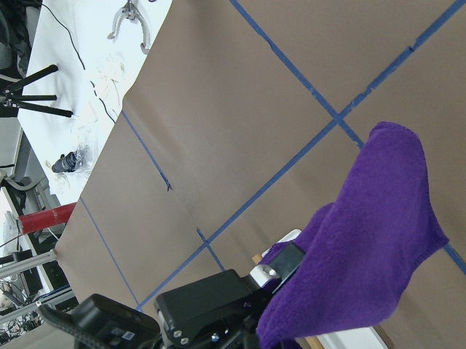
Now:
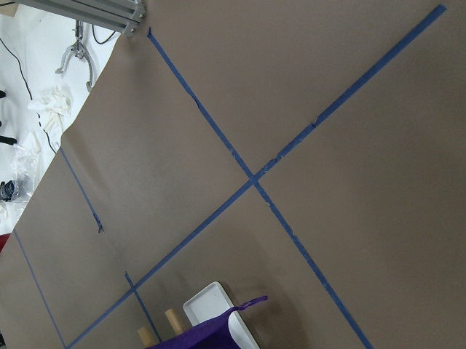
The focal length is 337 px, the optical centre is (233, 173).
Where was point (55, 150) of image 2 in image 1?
[113, 117]
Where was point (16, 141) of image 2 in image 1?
[72, 113]
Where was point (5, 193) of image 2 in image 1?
[67, 164]
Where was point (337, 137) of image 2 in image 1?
[441, 59]
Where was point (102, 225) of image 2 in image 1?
[170, 184]
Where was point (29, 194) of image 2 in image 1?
[89, 163]
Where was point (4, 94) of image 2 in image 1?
[57, 68]
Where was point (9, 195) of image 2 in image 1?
[71, 166]
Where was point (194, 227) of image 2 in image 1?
[270, 175]
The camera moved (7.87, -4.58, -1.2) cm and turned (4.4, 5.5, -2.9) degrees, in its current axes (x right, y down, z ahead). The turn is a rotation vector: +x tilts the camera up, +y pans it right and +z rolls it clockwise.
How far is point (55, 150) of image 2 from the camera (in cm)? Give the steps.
In image 1: (113, 117)
Lens distortion: small
With the camera's turn undone = (113, 117) rotated by (-4.4, -5.5, 2.9) degrees = (79, 135)
Shift in x = 79 - 55 = 24 px
Pixels from centre = 79 - 233 = -154 px
Depth = (focal length × move right - pixels from centre × move ahead) / shift = (337 × 7.87 - (-154) × (-1.2)) / 24 = (2652.19 - 184.8) / 24 = 2467.39 / 24 = 102.8 cm
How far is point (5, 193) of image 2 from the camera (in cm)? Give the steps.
In image 1: (67, 164)
Lens distortion: small
With the camera's turn undone = (67, 164) rotated by (-4.4, -5.5, 2.9) degrees = (25, 180)
Shift in x = 25 - 5 = 20 px
Pixels from centre = 25 - 233 = -208 px
Depth = (focal length × move right - pixels from centre × move ahead) / shift = (337 × 7.87 - (-208) × (-1.2)) / 20 = (2652.19 - 249.6) / 20 = 2402.59 / 20 = 120.1 cm
